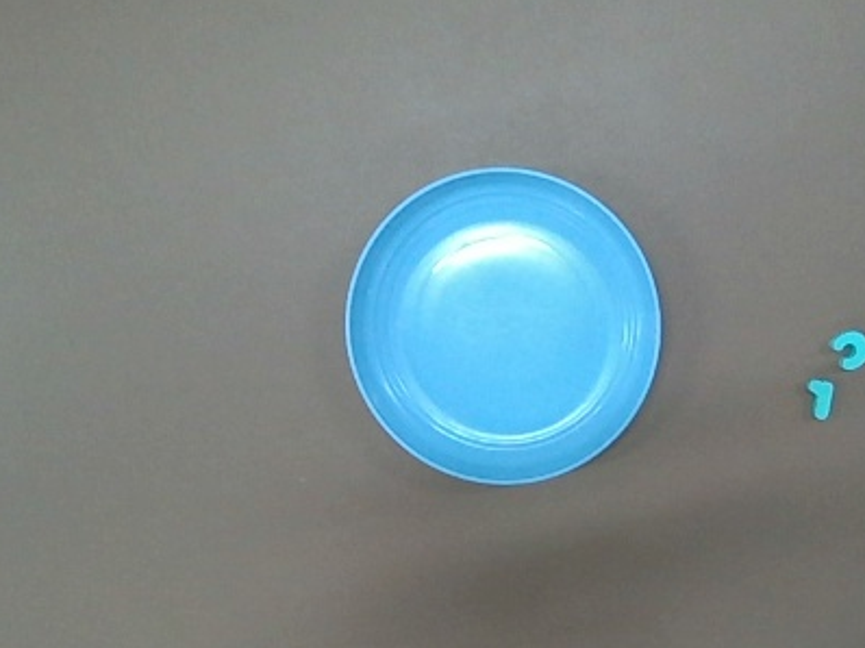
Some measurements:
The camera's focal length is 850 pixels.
How about the blue plate near 505,320, does it exceed 10 cm across? Answer: Yes.
The blue plate near 505,320 is how far from the camera (centimetres)? Roughly is fine. Answer: 55 cm.
